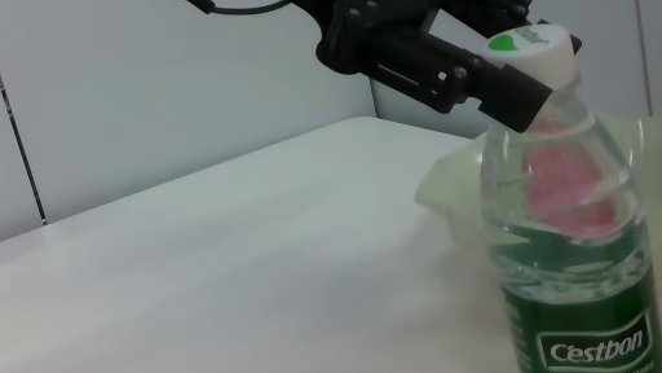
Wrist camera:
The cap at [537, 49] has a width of 3 centimetres.
